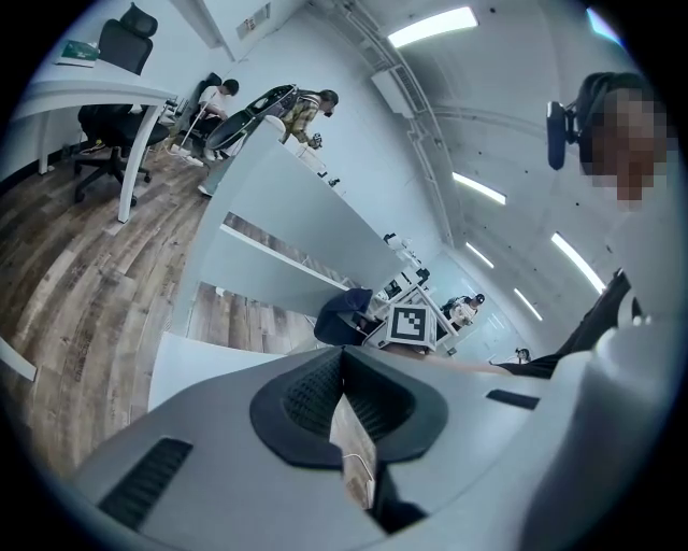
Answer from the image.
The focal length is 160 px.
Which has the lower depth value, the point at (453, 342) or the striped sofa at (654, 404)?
not found
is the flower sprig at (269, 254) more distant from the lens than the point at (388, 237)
no flower sprig in view
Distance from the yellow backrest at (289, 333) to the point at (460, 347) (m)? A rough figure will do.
not visible
camera to the backrest at (289, 214) distance pls
(in m) A rough figure will do.
0.2 m
